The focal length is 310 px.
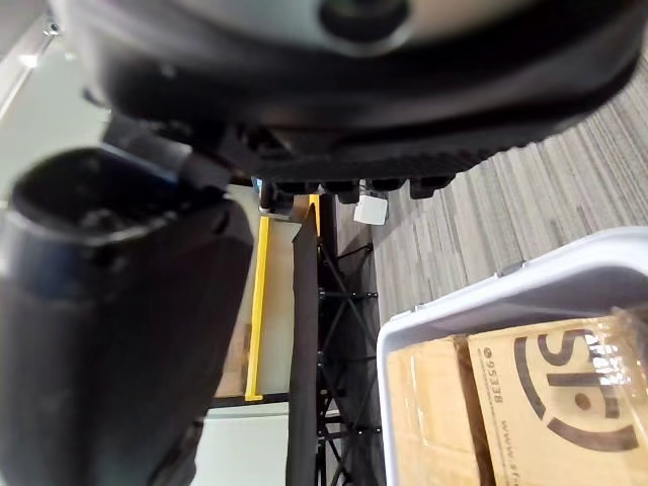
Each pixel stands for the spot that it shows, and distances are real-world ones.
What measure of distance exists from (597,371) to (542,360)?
0.113ft

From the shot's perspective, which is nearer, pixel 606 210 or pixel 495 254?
pixel 606 210

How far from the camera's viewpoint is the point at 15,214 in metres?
0.040

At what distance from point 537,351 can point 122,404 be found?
0.246 m

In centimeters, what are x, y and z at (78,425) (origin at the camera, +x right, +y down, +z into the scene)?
(-4.0, 2.8, 4.8)

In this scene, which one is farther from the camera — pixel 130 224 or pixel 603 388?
pixel 603 388

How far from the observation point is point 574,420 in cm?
18.4

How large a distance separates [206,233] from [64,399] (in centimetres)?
3.4

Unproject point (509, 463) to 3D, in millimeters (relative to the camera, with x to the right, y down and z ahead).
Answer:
(128, 153, 219)

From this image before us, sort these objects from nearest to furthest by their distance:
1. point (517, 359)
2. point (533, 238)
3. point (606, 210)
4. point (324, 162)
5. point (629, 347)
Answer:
point (324, 162) < point (629, 347) < point (517, 359) < point (606, 210) < point (533, 238)

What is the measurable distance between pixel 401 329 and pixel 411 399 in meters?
0.085

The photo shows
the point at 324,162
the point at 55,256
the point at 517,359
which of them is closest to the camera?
the point at 55,256

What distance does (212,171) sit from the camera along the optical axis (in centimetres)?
6.1

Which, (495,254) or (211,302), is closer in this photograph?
(211,302)

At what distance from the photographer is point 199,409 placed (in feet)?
0.256

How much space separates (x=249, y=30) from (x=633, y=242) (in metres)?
0.243

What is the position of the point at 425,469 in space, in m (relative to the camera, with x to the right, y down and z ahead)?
(0.100, 0.233, 0.325)

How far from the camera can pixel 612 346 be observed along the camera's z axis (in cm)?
17.6

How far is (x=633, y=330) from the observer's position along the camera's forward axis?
0.567ft

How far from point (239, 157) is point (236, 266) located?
27 millimetres

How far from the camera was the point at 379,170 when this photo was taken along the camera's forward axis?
0.236ft

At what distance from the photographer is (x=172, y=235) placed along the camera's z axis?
0.053 m

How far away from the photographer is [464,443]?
271 mm
